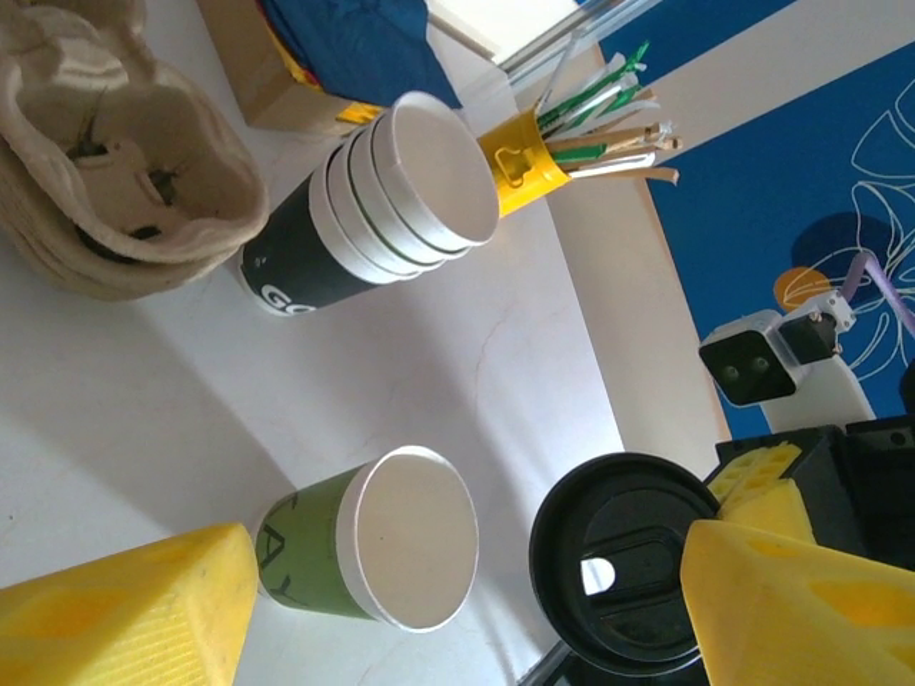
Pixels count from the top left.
If you sort the black lid and the green cup by x ascending, which is at index 0, the green cup or the black lid? the green cup
Suppose you stand behind the camera facing the same way. Which shoulder, left or right, is the black lid closer to? right
